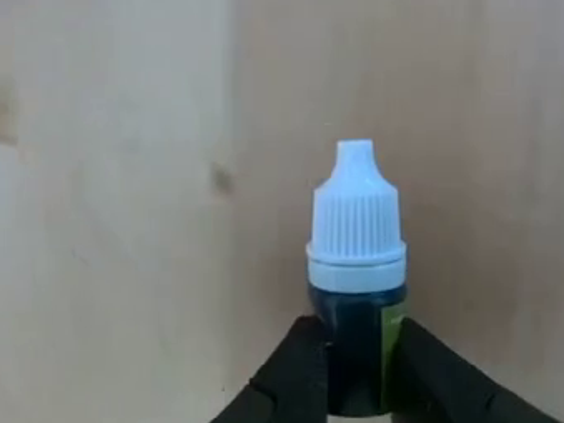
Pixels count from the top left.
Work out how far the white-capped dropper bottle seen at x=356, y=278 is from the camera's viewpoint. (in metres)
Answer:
0.088
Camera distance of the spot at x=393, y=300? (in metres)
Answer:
0.090
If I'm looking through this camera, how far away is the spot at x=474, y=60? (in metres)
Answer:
0.098
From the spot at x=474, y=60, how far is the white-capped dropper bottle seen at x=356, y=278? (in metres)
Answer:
0.046
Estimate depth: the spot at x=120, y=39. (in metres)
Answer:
0.110
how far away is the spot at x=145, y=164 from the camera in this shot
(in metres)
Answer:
0.113
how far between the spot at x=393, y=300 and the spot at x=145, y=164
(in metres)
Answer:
0.058
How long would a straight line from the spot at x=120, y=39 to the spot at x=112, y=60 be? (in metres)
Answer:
0.005
